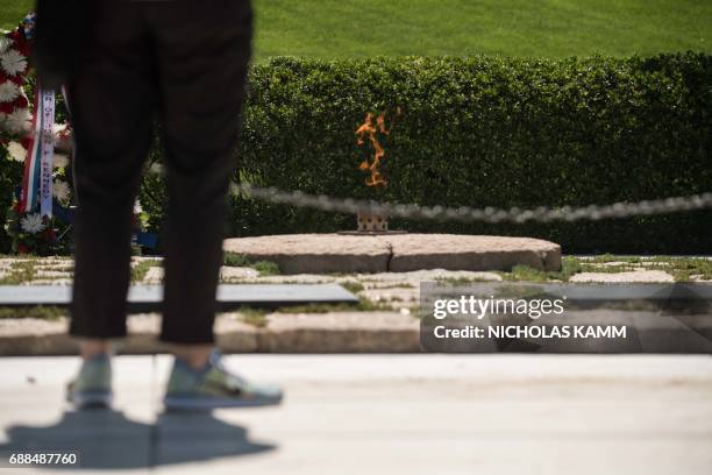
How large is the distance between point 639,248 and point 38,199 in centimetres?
572

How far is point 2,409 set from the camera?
5520mm

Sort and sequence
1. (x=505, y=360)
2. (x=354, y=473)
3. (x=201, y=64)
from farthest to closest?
1. (x=505, y=360)
2. (x=201, y=64)
3. (x=354, y=473)

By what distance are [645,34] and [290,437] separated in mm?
35739

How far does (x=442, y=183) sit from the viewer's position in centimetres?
1920

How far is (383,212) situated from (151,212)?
14.7 ft

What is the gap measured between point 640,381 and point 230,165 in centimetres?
145

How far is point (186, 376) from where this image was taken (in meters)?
5.57

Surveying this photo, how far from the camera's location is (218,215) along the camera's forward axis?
557cm

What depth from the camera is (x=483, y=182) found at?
19187 millimetres

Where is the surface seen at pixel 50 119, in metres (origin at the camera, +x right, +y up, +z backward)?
(-2.44, 0.94, -17.22)

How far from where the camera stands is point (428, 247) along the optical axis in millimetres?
13758

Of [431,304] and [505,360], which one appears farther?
[431,304]

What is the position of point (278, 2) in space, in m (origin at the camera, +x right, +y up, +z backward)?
(-1.51, 4.58, -42.12)

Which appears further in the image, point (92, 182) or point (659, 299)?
point (659, 299)

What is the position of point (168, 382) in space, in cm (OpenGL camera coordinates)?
(-49, -38, -562)

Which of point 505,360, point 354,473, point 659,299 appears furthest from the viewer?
point 659,299

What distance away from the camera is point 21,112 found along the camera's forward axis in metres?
17.8

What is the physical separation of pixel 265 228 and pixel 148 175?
1.15 meters

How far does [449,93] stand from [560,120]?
1017mm

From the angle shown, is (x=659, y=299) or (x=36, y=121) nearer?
(x=659, y=299)

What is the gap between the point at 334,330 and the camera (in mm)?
7477

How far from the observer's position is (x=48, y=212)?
17.3 meters
